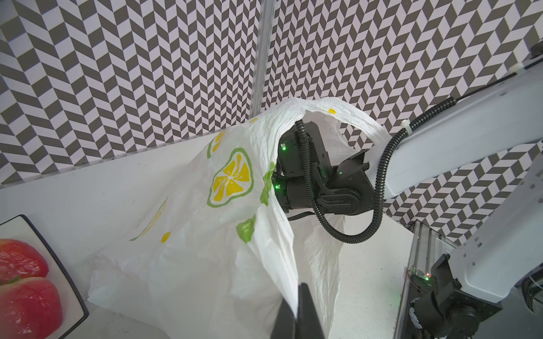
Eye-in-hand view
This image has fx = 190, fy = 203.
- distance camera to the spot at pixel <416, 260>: 49.4cm
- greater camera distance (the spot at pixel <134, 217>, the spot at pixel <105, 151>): the spot at pixel <105, 151>
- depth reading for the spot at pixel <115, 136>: 46.1cm
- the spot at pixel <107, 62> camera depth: 38.8cm
